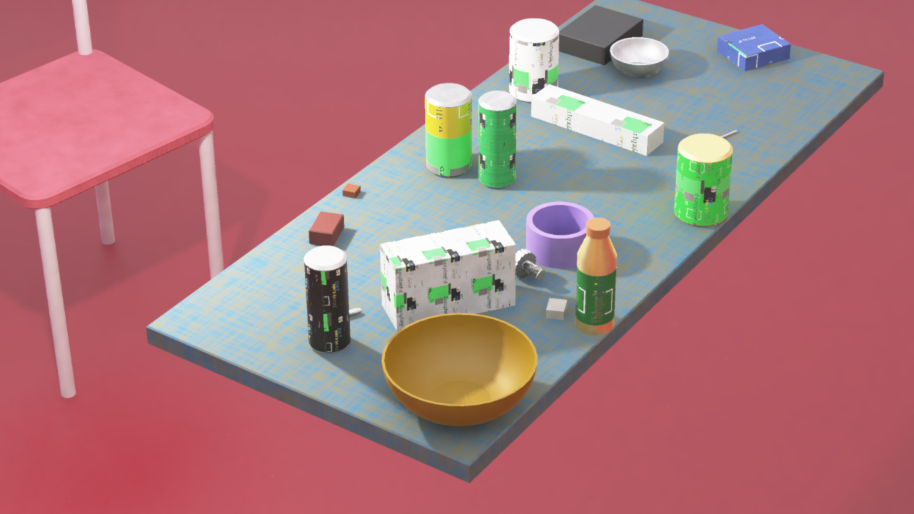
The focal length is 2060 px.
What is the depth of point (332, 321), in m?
2.569
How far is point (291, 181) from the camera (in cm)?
463.4
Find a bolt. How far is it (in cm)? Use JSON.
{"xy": [528, 265], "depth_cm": 271.9}
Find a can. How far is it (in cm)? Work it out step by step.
Position in the image: (533, 57)
Edges: (533, 95), (534, 19)
Size in pixels = sqrt((534 - 533)**2 + (95 - 19)**2) = 76 px
Real size ~ 11.5 cm
Depth = focal length * real size / size in pixels = 2060 * 11.5 / 76 = 311.7 cm
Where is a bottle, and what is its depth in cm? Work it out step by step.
Position in the image: (595, 280)
Edges: (576, 275), (615, 276)
Size in pixels = sqrt((615 - 576)**2 + (276 - 275)**2) = 39 px
Real size ~ 4.9 cm
Depth = focal length * real size / size in pixels = 2060 * 4.9 / 39 = 258.8 cm
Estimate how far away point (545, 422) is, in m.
3.905
